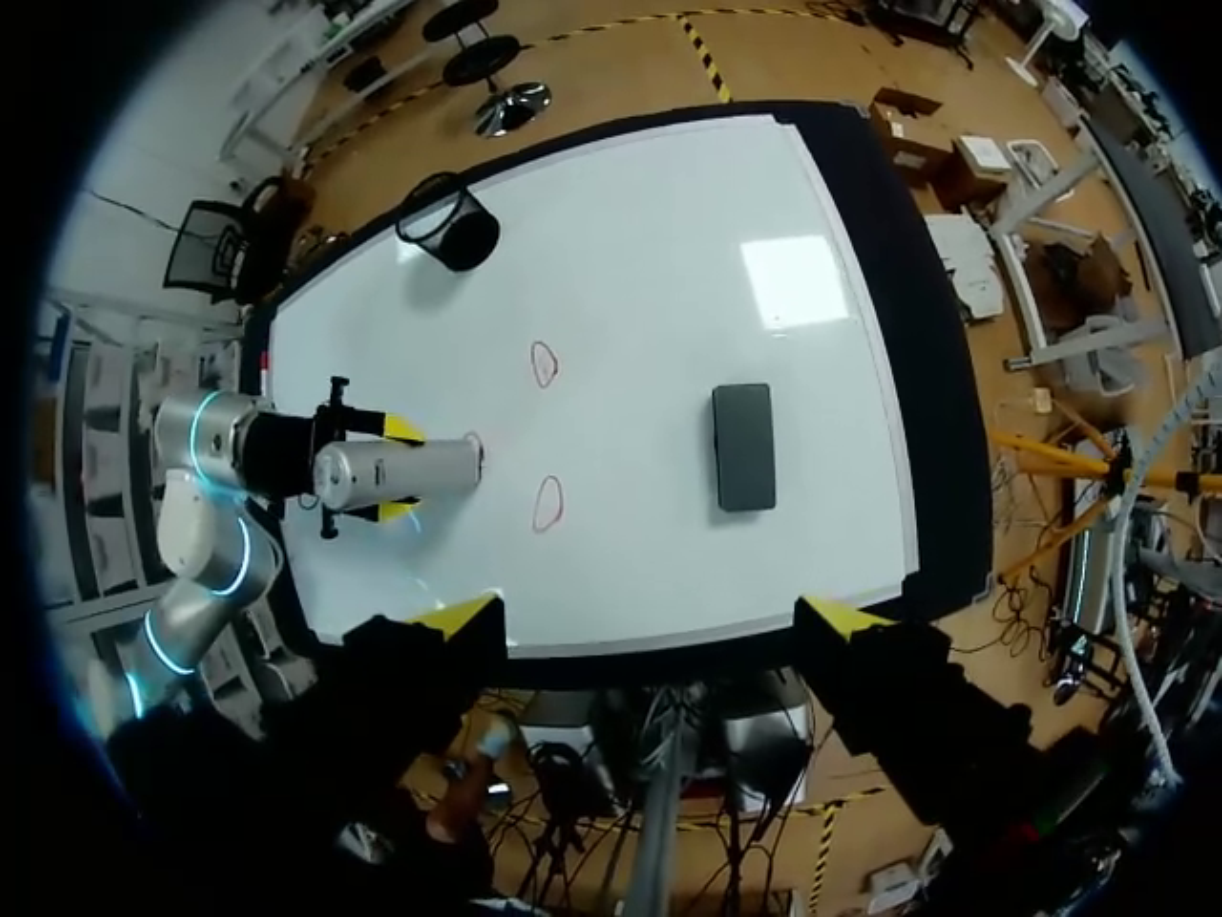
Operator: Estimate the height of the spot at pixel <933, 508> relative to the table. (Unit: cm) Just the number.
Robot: 0.0
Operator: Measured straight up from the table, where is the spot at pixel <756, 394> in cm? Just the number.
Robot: 4.0
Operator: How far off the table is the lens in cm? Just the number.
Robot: 38.2
